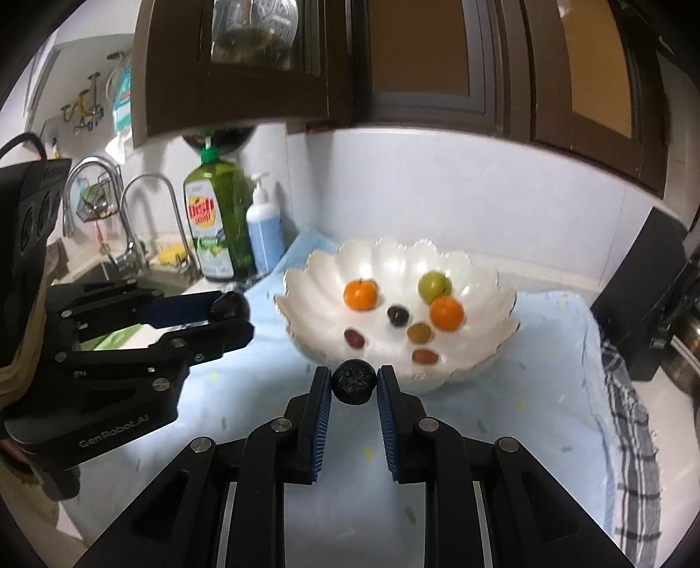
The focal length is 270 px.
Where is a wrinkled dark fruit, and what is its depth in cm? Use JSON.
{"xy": [355, 381], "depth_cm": 11.8}
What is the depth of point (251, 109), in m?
0.23
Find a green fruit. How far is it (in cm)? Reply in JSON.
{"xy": [434, 285], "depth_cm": 35.7}
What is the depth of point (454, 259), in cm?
39.0
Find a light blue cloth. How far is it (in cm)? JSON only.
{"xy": [547, 376], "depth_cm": 25.7}
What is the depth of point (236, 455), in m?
0.07
